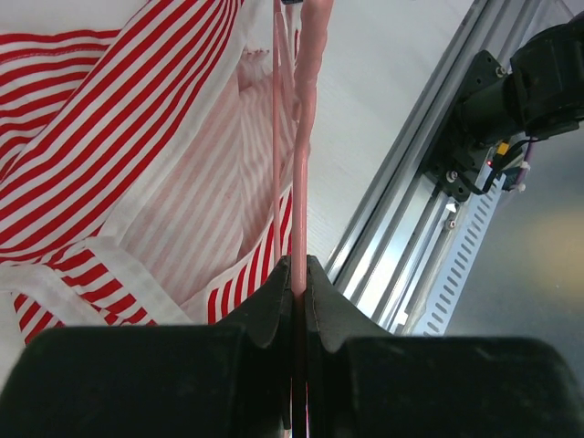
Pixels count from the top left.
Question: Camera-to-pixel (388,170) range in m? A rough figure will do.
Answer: That's 0.38 m.

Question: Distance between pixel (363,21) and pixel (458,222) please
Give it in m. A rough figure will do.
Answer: About 0.24 m, straight-line.

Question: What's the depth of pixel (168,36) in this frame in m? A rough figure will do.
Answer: It's roughly 0.22 m from the lens.

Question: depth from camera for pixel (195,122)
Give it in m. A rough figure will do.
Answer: 0.23 m or so.

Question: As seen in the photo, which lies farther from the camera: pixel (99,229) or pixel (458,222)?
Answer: It's pixel (458,222).

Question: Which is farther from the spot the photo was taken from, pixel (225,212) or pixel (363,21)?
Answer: Pixel (363,21) is the more distant one.

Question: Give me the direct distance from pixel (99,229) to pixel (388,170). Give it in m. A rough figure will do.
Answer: It's about 0.28 m.

